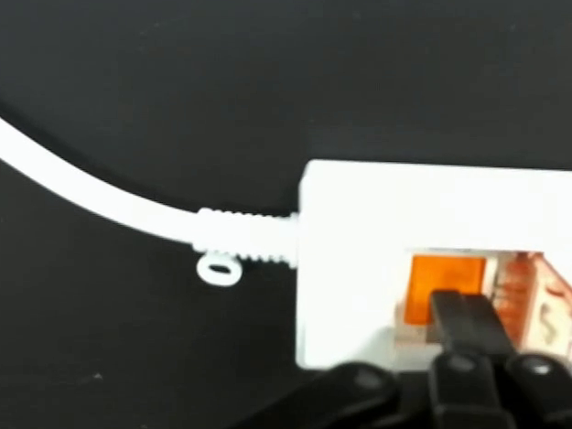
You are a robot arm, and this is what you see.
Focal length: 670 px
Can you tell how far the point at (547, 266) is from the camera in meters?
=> 0.171
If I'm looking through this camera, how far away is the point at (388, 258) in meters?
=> 0.175
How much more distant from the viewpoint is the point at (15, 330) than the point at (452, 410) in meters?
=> 0.129
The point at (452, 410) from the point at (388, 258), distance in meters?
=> 0.076
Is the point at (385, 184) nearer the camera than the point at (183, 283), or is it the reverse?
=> point at (385, 184)
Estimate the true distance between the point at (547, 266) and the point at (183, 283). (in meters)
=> 0.113
